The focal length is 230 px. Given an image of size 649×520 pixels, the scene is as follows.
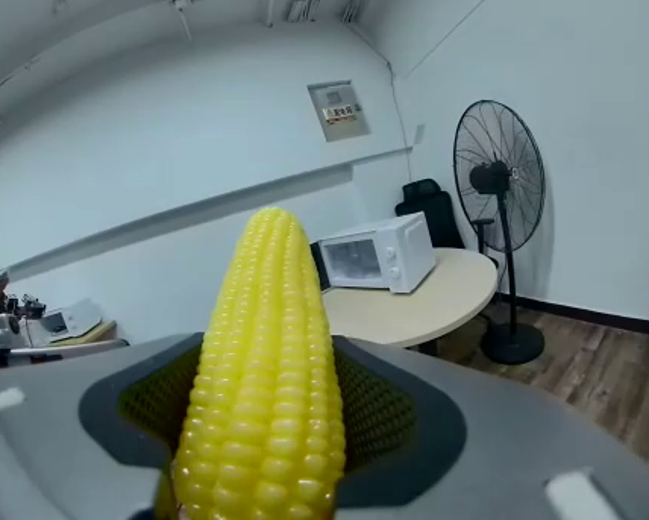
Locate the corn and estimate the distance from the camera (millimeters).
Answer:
(263,378), 68 millimeters

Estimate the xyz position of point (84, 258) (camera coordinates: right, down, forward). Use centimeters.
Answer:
(-197.5, 5.8, 127.3)

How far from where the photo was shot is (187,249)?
1607 millimetres

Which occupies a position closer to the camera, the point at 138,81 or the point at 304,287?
the point at 304,287

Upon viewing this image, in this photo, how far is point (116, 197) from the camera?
49.53 inches

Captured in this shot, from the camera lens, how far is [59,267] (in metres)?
1.181

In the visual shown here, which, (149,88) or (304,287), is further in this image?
(149,88)

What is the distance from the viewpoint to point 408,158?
2056mm

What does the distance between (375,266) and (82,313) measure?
2107 millimetres

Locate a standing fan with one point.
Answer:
(499, 188)

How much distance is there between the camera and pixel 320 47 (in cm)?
165.6

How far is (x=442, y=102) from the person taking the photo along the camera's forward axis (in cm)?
159.5

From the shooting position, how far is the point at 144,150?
4.236ft

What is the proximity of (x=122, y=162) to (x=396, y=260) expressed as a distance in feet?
6.555

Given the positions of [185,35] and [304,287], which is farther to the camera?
[185,35]

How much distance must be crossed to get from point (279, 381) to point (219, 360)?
0.071 ft

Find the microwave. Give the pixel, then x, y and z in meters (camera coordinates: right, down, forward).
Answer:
[379, 260], at (0.221, 0.002, 0.931)

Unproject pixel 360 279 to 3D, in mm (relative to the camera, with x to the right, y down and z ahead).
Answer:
(160, 89, 1053)

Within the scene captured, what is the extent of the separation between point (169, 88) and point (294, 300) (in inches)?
86.99

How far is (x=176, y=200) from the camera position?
1433 mm
